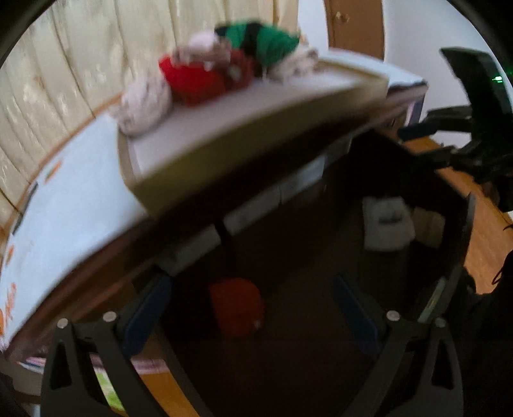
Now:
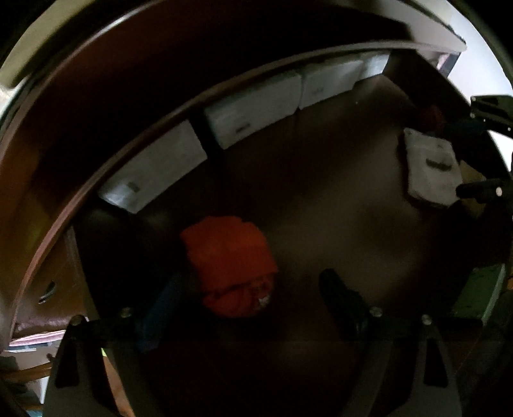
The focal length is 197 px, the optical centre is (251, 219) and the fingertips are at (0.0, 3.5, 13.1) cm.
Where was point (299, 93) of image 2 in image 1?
[279, 192]
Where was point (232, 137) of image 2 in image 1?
[237, 228]
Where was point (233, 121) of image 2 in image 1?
[237, 218]
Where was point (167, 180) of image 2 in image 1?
[195, 256]
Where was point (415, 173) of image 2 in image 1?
[370, 233]
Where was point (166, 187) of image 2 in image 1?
[194, 260]
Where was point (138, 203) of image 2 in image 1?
[178, 273]
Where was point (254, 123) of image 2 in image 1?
[251, 218]
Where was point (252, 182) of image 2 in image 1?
[252, 258]
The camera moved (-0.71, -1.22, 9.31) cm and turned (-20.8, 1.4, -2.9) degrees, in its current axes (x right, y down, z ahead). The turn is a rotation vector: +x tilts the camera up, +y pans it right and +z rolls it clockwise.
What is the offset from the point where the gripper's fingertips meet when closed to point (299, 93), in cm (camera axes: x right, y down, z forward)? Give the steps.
Match in image 1: (279, 192)
Lens distortion: too large to triangulate
Depth ≈ 15.3 cm
Right of the camera ≈ 4.5 cm
Down from the camera ≈ -11.8 cm
Offset = (right, down, depth) - fingertips = (4.5, -11.8, 15.3) - (0.0, 3.5, 13.1) = (4.5, -15.3, 2.2) cm
Between the fingers? no
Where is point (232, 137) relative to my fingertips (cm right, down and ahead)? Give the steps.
Match in image 1: (237, 228)
Lens distortion: too large to triangulate
Depth ≈ 16.3 cm
Right of the camera ≈ -1.7 cm
Down from the camera ≈ -7.2 cm
Offset = (right, down, depth) - fingertips = (-1.7, -7.2, 16.3) - (0.0, 3.5, 13.1) = (-1.7, -10.7, 3.2) cm
Between the fingers? no
